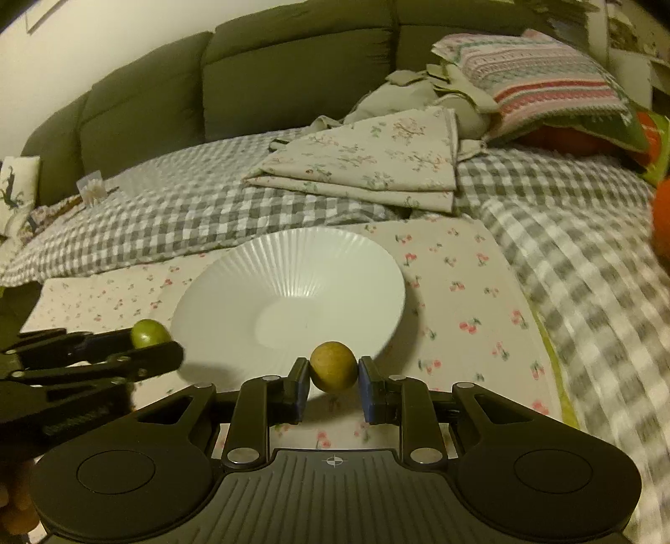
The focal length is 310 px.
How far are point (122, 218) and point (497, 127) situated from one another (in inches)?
25.82

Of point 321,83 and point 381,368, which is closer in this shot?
point 381,368

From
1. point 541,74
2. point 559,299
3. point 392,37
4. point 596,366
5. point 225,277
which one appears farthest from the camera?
point 392,37

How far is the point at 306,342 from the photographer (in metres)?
0.271

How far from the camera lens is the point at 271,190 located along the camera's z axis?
42.1cm

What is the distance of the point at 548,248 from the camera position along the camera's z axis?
0.775 feet

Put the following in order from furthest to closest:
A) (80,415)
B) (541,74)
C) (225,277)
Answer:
(541,74), (225,277), (80,415)

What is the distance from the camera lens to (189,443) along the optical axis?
0.188ft

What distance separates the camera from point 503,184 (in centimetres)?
36.8

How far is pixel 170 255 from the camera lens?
1.348 ft

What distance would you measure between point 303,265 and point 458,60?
52.6cm

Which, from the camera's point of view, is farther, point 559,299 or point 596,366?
point 559,299

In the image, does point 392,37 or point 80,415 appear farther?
point 392,37

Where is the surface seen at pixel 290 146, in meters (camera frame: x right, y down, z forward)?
(-0.079, -0.252, 0.506)

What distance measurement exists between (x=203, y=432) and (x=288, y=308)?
235mm

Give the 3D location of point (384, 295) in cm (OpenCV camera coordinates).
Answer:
(4.0, 0.4, 25.6)

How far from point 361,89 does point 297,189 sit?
1.591 feet

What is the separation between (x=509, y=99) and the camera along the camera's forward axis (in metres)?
0.372

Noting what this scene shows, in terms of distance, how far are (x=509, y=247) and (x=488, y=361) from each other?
0.131m

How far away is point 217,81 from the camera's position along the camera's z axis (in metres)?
0.742

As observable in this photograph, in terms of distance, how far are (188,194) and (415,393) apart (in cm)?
49.0

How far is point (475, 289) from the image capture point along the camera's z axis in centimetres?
25.8

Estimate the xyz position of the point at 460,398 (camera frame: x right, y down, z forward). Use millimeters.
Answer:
(36, 31, 80)
